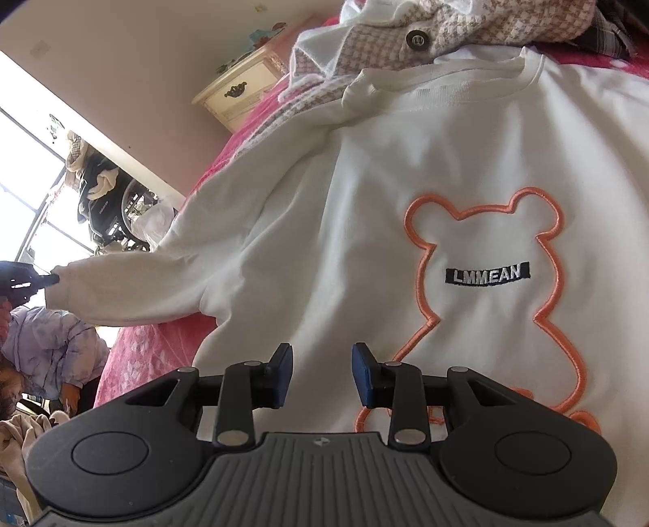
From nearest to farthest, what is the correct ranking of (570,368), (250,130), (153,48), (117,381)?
(570,368) < (117,381) < (250,130) < (153,48)

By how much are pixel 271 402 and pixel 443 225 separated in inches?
5.56

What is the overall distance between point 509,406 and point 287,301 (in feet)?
0.58

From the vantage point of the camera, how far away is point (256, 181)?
28.3cm

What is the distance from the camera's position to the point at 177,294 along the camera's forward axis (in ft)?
0.97

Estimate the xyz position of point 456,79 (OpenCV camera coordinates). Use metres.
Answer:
(0.112, -0.166, 0.195)

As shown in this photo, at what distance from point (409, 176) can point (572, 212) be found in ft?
0.36

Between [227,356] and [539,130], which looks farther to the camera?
[227,356]

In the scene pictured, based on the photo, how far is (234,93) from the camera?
100.1 cm

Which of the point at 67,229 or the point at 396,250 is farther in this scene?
the point at 67,229

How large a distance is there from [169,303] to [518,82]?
39.1 centimetres

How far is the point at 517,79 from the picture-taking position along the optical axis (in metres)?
0.17

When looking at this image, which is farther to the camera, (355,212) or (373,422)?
(355,212)

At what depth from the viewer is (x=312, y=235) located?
0.746 ft

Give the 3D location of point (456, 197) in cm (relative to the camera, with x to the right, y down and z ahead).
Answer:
(8.5, -5.2, 17.5)

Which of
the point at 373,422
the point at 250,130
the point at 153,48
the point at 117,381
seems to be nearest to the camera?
the point at 373,422

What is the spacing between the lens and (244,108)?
1.07 m

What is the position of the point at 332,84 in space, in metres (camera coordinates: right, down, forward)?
(0.012, -0.220, 0.294)

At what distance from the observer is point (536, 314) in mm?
120

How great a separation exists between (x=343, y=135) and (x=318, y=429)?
0.23 m

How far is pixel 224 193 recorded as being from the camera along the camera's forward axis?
0.954 ft

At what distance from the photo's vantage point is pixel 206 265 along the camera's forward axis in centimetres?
29.4

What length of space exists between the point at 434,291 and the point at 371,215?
71 mm
